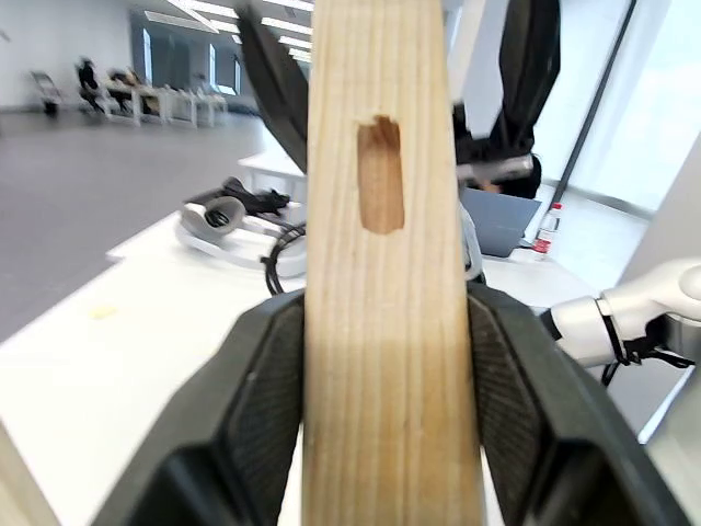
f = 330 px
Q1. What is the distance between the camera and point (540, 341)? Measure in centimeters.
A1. roughly 6 cm

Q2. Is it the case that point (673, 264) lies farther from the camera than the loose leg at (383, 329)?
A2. yes

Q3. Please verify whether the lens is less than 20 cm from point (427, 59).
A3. yes

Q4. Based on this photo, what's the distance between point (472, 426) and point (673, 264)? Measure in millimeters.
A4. roughly 361 mm

